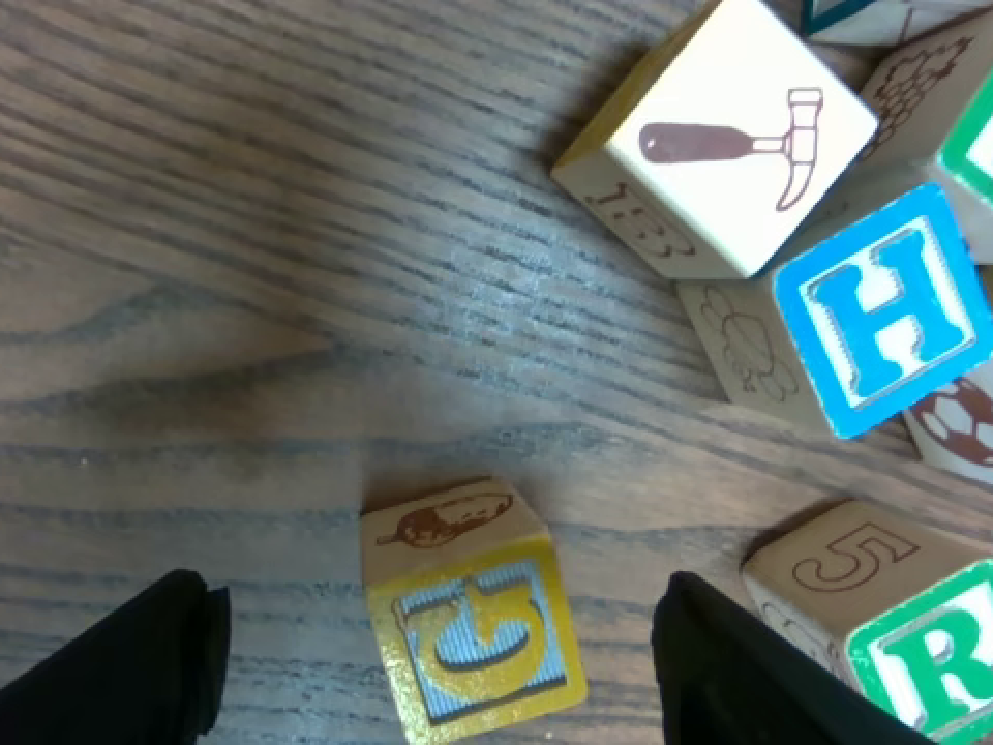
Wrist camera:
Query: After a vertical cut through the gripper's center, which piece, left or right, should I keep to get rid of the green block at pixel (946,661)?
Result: left
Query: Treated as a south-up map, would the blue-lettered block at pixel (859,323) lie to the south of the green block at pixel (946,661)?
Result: yes
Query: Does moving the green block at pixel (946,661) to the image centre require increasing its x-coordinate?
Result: no
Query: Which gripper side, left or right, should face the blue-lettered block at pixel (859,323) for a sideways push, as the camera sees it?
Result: right
